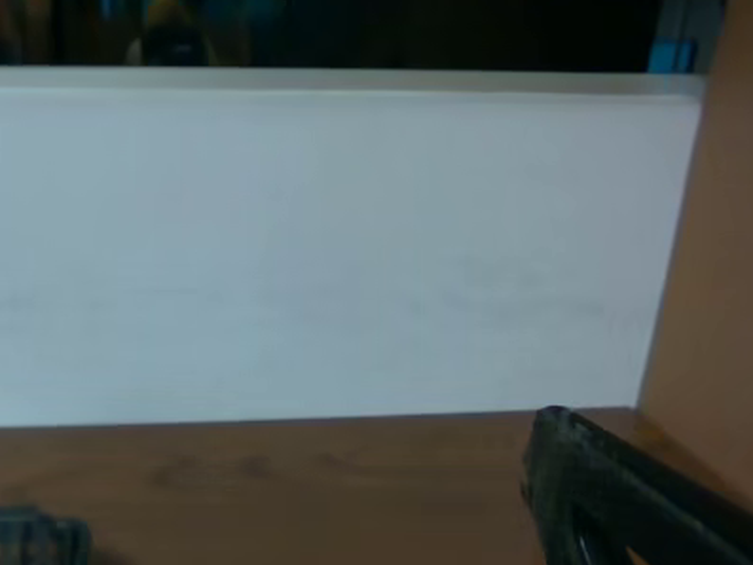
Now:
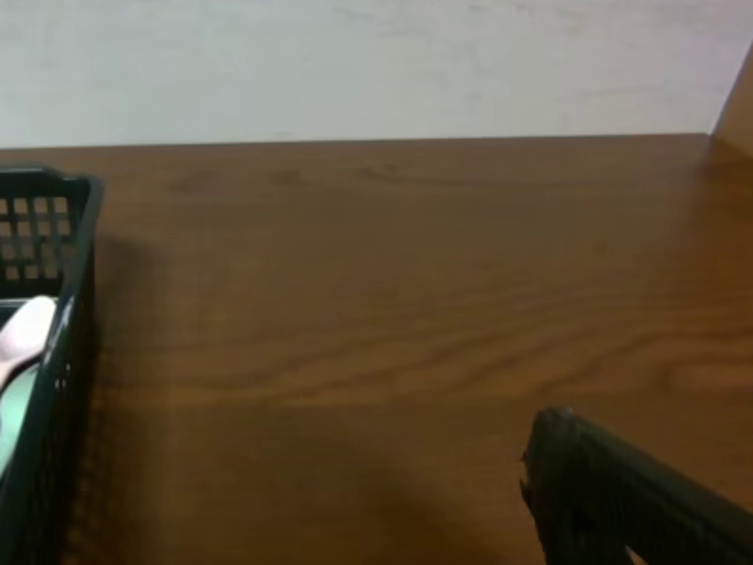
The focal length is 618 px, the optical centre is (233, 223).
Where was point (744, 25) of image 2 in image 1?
[642, 319]
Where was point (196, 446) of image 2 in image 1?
out of view
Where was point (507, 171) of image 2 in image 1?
[453, 457]
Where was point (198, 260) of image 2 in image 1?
out of view
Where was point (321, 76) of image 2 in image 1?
[284, 365]
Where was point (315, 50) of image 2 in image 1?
[279, 343]
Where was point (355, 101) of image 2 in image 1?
[315, 385]
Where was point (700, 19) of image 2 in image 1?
[605, 314]
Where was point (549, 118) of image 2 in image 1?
[489, 396]
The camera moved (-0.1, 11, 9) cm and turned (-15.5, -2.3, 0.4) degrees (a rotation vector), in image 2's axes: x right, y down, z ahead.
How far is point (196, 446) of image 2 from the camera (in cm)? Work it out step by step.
In image 1: out of view, so can't triangulate
Depth: about 30.0 cm
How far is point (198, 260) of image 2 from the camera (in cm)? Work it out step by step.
In image 1: out of view, so can't triangulate
Depth: about 43.9 cm
